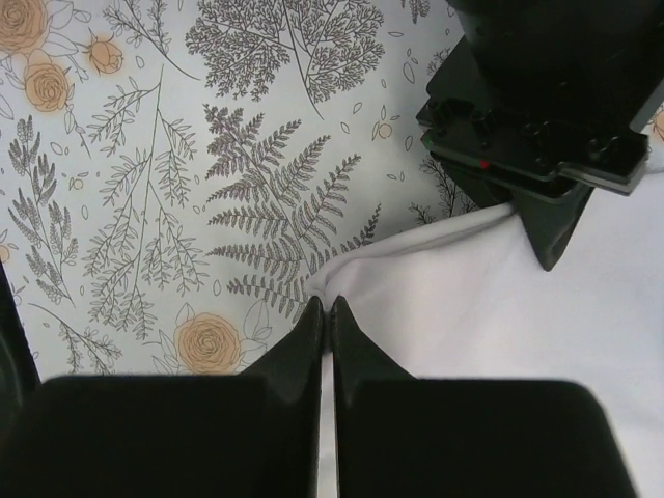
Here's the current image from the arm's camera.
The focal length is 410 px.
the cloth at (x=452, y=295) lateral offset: 6.0 cm to the right
